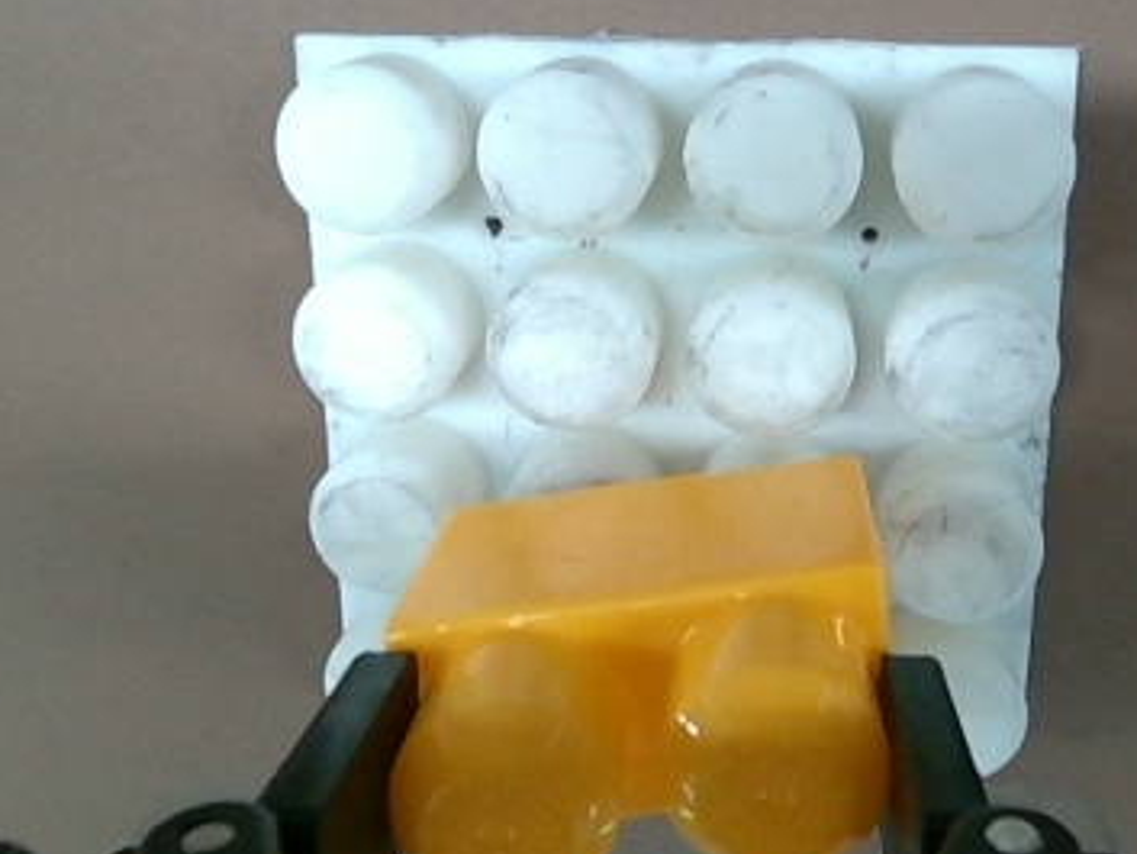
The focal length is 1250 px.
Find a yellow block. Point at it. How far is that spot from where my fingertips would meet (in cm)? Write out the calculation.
Where the fingertips would meet: at (646, 718), depth ~ 16.4 cm
Yellow block: at (642, 700), depth ~ 15.5 cm
Forward = object depth - fingertip depth = 15.5 - 16.4 = -0.9 cm
Right of the fingertips ~ 0.0 cm
Down from the fingertips ~ -0.6 cm
Straight-line distance = sqrt(forward**2 + right**2 + down**2) = sqrt((-0.9)**2 + 0.0**2 + (-0.6)**2) = 1.1 cm
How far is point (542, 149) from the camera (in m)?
0.19
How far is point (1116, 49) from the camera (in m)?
0.20
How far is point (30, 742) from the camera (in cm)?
25.1
